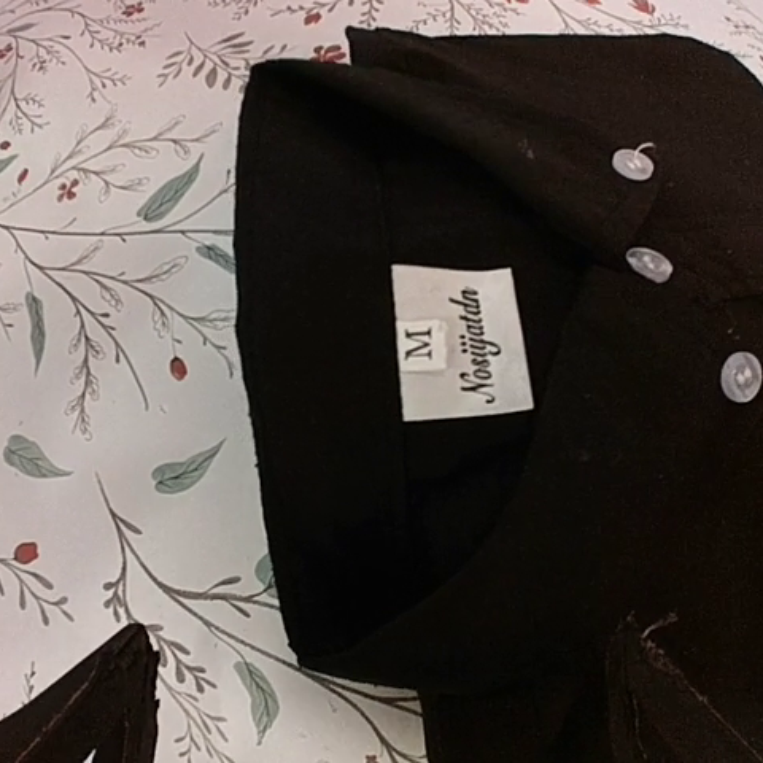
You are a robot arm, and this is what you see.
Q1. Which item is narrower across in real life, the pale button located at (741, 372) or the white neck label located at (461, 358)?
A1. the pale button

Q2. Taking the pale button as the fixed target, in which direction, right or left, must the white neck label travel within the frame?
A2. right

